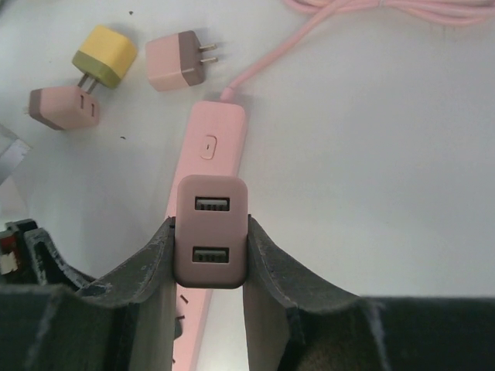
Question: To slide the pink power strip away from the yellow plug, which way should I push it, left or right, from the camera's view?
Answer: Right.

Question: Dragging a cursor across the photo from the right edge to the left edge, which would it pass first, the pink power strip or the yellow plug?
Answer: The pink power strip.

